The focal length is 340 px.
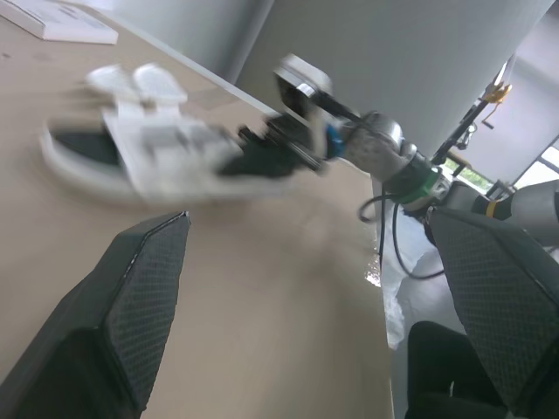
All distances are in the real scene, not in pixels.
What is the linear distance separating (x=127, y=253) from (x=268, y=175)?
27.7 centimetres

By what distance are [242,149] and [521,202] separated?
1.005 feet

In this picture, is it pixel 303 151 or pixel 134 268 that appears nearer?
pixel 134 268

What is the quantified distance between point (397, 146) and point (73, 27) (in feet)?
1.715

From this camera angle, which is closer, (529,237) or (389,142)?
(529,237)

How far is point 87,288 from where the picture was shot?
61 mm

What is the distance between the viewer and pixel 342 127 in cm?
38.1

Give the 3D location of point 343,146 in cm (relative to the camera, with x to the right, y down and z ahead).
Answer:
(7.2, -7.3, 39.5)

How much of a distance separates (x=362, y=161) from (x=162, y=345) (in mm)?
364

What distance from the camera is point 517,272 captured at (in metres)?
0.065

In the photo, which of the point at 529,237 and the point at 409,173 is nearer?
the point at 529,237

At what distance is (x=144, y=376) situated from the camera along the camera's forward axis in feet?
0.225

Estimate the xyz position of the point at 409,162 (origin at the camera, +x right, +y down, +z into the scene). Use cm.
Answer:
(15.1, -5.6, 40.5)

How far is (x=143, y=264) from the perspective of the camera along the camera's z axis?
0.069m

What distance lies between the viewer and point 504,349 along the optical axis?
2.67 inches

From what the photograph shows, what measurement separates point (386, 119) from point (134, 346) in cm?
38.8

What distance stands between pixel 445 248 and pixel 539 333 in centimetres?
3.6

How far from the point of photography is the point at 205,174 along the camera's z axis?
1.057 feet

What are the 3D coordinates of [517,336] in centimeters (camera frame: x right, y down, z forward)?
(4.5, 2.4, 6.5)

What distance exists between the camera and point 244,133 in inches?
14.38

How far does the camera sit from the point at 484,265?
75mm
